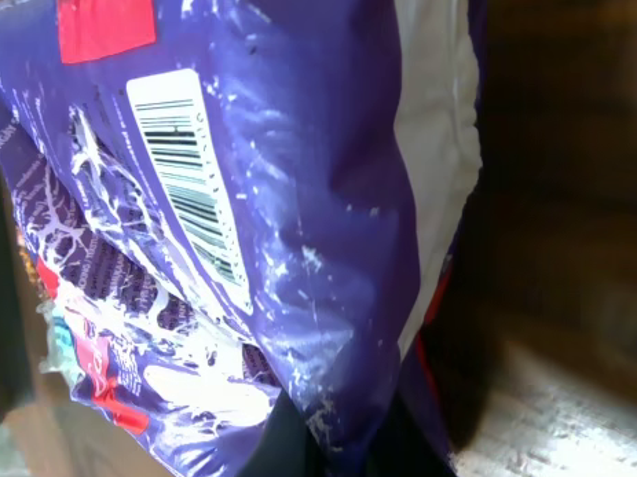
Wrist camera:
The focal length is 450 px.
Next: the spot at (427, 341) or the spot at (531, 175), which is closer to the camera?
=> spot at (531, 175)
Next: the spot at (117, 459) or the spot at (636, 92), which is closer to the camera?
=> spot at (636, 92)
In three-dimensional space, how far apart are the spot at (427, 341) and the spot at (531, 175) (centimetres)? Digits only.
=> 4.8
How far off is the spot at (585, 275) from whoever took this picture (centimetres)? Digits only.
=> 8.2
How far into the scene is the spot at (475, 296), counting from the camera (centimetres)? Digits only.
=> 9.9
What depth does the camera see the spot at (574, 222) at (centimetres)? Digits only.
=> 8.1
